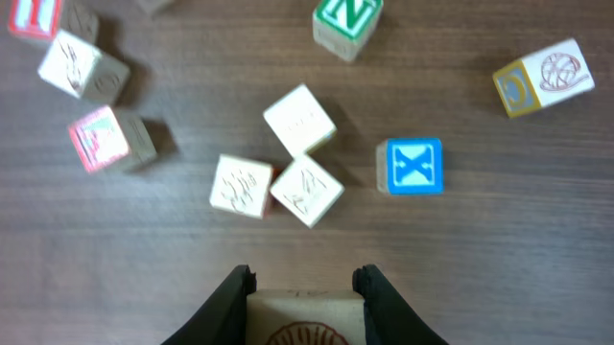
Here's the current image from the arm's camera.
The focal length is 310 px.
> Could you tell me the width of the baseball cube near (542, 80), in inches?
Maybe 1 inch.
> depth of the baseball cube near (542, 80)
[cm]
Close to 17 centimetres.
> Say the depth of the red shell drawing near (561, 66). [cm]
Looks like 17 centimetres.
